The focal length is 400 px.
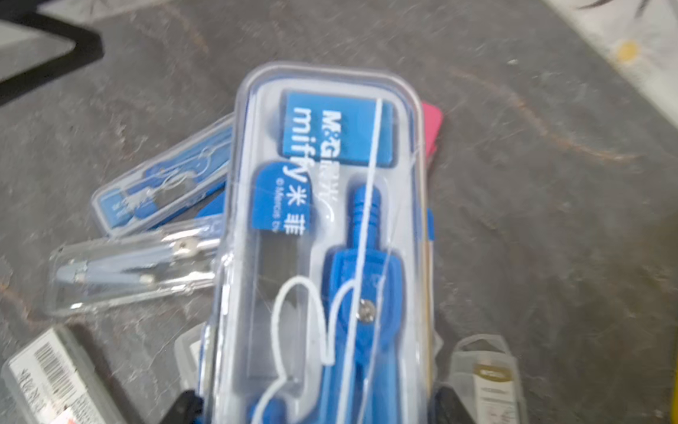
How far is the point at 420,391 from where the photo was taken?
9.2 cm

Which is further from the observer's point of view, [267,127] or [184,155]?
[184,155]

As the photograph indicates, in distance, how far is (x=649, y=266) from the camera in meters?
0.343

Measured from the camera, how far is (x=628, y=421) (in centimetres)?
28.9

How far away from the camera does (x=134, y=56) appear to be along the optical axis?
1.328ft

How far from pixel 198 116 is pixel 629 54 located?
1.483 ft

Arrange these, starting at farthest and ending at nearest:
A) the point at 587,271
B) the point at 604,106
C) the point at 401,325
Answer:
the point at 604,106
the point at 587,271
the point at 401,325

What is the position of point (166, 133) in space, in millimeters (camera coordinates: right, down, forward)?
(-166, -71, 368)

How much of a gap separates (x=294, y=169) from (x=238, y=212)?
0.018m

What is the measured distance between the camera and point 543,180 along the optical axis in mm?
374

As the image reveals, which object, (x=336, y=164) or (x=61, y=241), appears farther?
(x=61, y=241)

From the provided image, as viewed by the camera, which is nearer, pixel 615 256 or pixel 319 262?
pixel 319 262

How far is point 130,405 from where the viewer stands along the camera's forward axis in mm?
263

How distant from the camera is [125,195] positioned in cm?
32.0

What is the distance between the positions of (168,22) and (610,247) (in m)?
0.481

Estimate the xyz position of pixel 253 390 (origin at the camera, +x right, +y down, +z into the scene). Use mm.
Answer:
(-19, 36, 87)

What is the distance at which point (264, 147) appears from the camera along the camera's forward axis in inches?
4.20

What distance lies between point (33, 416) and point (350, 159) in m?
0.273

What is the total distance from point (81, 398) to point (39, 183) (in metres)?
0.189

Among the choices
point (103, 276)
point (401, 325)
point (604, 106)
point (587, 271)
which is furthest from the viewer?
point (604, 106)

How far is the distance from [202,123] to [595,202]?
0.363 metres

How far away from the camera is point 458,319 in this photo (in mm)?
311

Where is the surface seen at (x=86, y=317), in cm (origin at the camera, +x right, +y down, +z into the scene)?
(-18.8, 7.2, 28.5)
